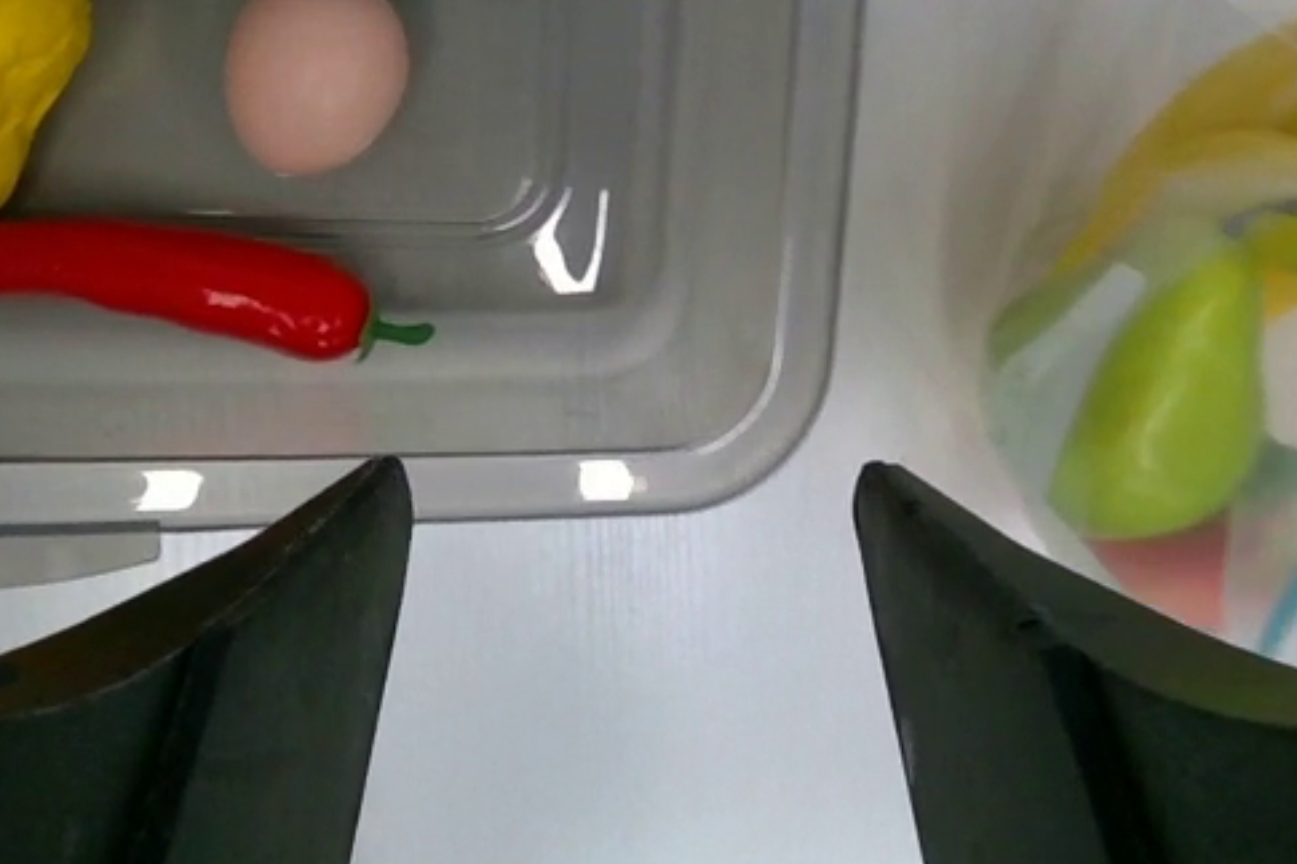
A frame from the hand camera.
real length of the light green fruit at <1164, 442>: 3 in.
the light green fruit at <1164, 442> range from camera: 10 in.
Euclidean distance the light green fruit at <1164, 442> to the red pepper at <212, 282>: 10 in.
